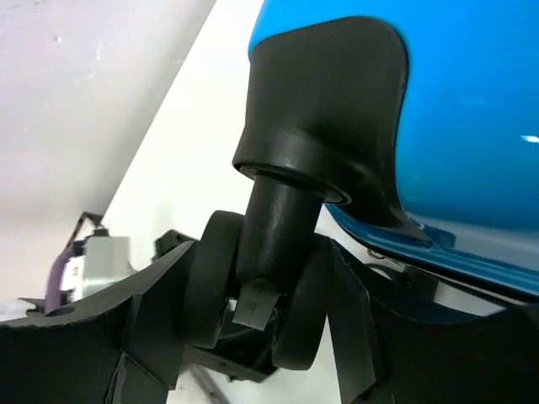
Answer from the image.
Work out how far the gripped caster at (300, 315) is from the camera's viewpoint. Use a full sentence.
The gripped caster at (300, 315) lies at roughly 0.11 metres from the camera.

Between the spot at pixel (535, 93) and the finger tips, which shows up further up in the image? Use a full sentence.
The spot at pixel (535, 93) is further up in the image.

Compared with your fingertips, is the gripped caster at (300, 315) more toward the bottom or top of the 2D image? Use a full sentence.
The gripped caster at (300, 315) is closer to the bottom edge than the fingertips.

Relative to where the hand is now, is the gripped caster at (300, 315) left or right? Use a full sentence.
Measured against the claw, the gripped caster at (300, 315) lies right.

